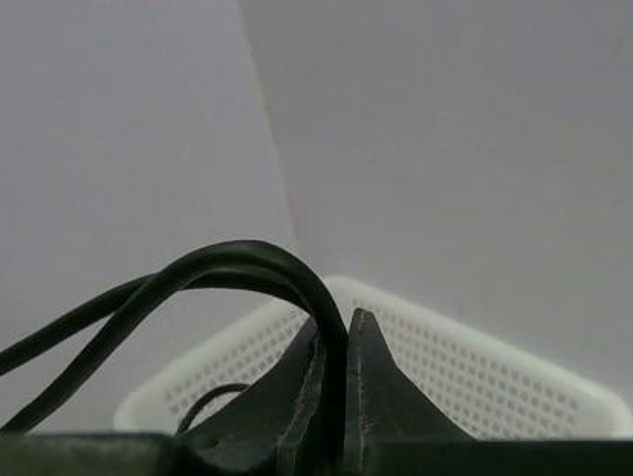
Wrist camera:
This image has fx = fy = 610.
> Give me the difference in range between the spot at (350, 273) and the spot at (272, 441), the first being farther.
about 0.546 m
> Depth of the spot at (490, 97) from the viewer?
about 0.398 m
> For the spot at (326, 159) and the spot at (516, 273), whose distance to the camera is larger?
the spot at (326, 159)
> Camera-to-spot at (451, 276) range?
about 0.505 m
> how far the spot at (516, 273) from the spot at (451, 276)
about 0.068 m
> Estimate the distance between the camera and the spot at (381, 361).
about 0.106 m
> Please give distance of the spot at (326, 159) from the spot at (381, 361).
about 0.468 m
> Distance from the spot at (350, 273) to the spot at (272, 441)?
about 0.548 m
